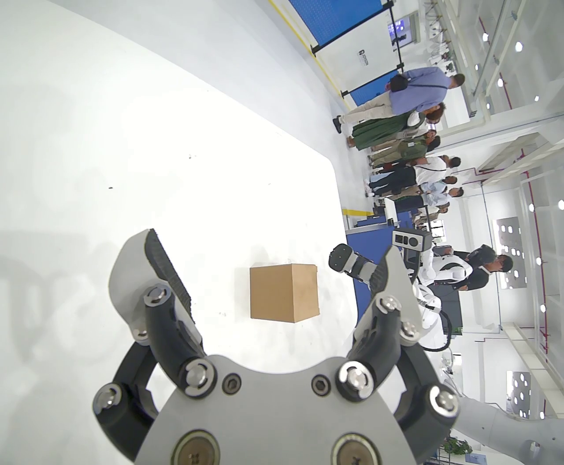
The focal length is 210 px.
The distance between the lens and the spot at pixel (x=326, y=154) is 2801 mm.
The spot at pixel (x=162, y=68) lies at roughly 265 mm from the camera.
The camera is separated from the spot at pixel (x=91, y=309) by 175 mm.
Between the spot at pixel (x=141, y=183) and the spot at pixel (x=493, y=208), the distance is 7846 mm.
